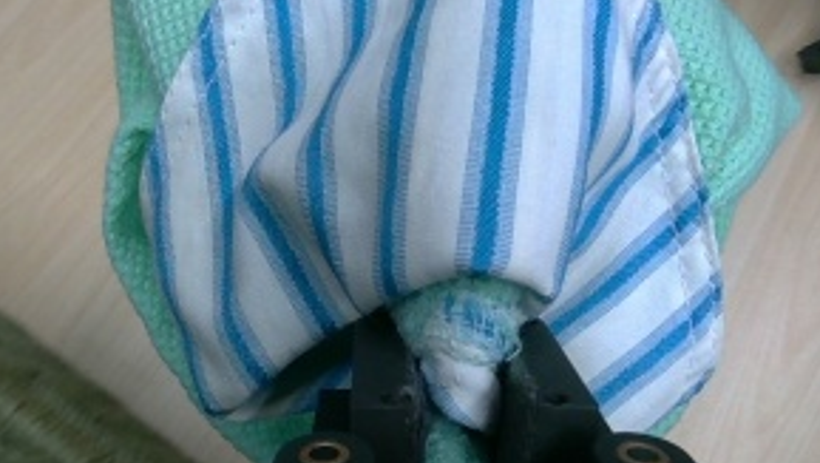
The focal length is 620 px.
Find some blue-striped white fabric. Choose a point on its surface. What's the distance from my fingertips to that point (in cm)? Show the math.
Where the fingertips would meet: pixel (444, 359), depth ≈ 11.4 cm
Blue-striped white fabric: pixel (427, 129), depth ≈ 7.8 cm
Ahead = object depth − fingertip depth = 7.8 − 11.4 = -3.6 cm
Right of the fingertips ≈ -0.5 cm
Down from the fingertips ≈ -3.2 cm
Distance = √(ahead² + right² + down²) = √((-3.6)² + (-0.5)² + (-3.2)²) = 4.8 cm
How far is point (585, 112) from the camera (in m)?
0.080
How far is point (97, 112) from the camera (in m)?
0.327
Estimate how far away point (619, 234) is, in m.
0.095
